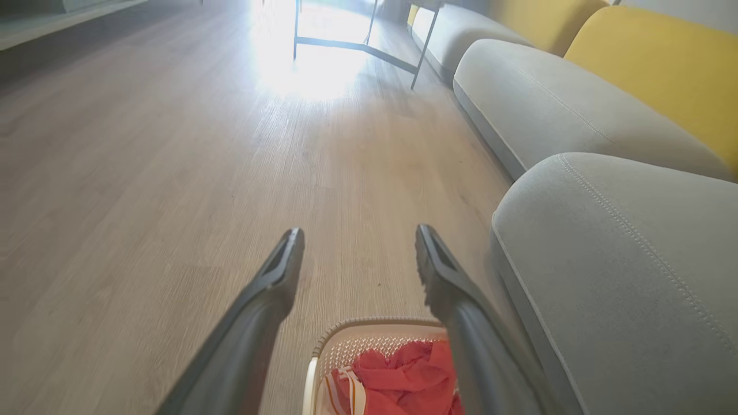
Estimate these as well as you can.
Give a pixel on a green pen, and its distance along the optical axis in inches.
I can't spot any green pen.

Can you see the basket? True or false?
true

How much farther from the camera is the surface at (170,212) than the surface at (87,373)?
around 10.1 inches

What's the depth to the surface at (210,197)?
around 28.7 inches

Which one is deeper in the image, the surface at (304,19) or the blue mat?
I can't see the blue mat here.

